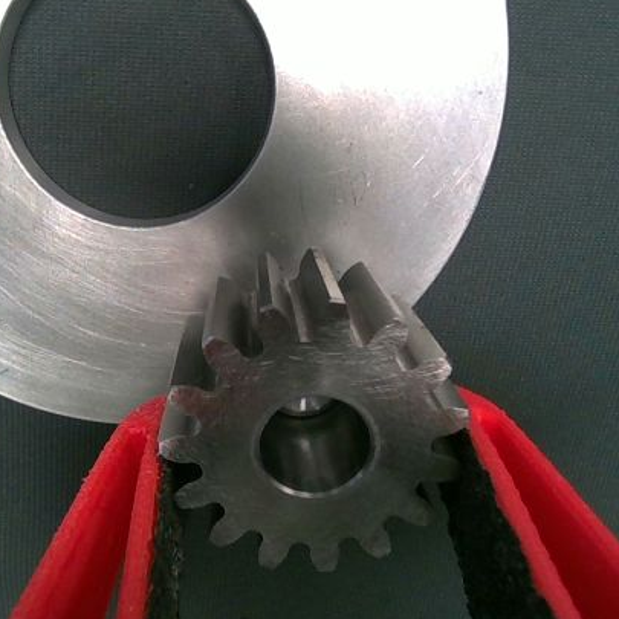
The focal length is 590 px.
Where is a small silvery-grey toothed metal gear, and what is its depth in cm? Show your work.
Position in the image: (311, 463)
Edges: (288, 550), (346, 272)
Apparent size = sqrt((346 - 288)^2 + (550 - 272)^2) = 284 px
True size ≈ 4.3 cm
Distance from the camera = focal length * true size / apparent size = 590 * 4.3 / 284 = 8.9 cm
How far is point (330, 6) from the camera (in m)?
0.102
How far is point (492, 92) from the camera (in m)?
0.108
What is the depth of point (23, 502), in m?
0.136
